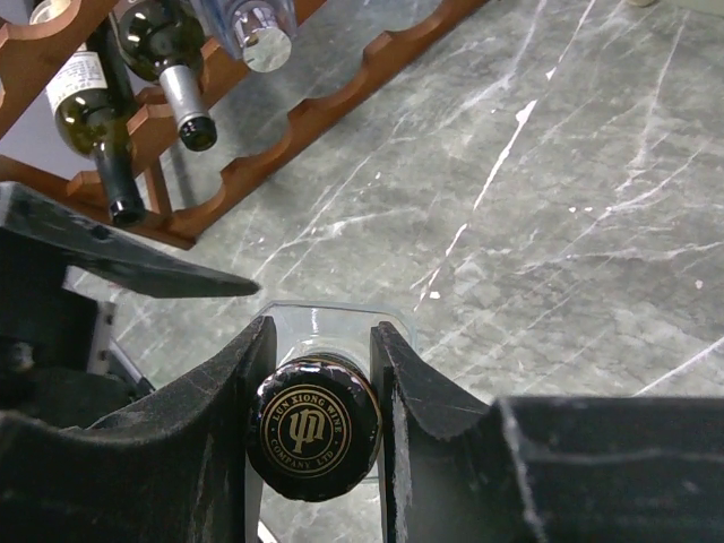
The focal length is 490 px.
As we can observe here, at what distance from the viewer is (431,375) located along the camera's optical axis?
0.096m

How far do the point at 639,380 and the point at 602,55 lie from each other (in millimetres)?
242

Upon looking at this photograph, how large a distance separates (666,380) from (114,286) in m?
0.607

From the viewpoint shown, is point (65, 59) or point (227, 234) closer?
point (65, 59)

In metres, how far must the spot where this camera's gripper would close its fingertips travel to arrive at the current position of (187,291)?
0.138

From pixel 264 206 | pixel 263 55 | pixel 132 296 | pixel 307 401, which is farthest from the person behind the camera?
pixel 132 296

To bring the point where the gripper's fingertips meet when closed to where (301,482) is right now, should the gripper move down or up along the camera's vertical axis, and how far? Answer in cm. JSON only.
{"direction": "down", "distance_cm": 2.6}

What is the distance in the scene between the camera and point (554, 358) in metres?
0.349

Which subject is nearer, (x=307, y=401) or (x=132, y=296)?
(x=307, y=401)

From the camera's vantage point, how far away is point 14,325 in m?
0.203

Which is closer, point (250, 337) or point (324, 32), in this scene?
point (250, 337)

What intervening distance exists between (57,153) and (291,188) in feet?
1.218

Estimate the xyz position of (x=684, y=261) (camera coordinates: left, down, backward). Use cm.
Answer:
(-20.9, -0.6, -32.3)

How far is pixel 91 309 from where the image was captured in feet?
0.855

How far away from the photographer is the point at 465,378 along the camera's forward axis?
377 millimetres

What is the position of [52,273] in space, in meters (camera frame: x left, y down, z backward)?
(0.145, 0.001, -0.223)

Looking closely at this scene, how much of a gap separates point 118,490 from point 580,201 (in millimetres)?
371

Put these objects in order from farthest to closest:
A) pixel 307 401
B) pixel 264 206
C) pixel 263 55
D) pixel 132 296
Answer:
pixel 132 296 > pixel 264 206 > pixel 263 55 > pixel 307 401

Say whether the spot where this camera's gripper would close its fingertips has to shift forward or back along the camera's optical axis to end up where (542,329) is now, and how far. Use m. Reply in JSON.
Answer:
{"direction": "forward", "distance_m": 0.208}

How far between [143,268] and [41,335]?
5.3cm

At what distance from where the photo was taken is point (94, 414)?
0.242 metres

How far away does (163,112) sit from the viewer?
0.409 metres

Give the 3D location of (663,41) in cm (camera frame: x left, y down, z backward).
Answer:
(-21.8, -16.6, -35.8)

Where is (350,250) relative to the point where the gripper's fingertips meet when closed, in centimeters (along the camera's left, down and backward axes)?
(0.0, -3.7, -30.6)

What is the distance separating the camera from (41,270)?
0.218m

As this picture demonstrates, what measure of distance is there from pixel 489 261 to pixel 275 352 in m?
0.272

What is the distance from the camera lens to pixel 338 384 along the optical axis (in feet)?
0.341
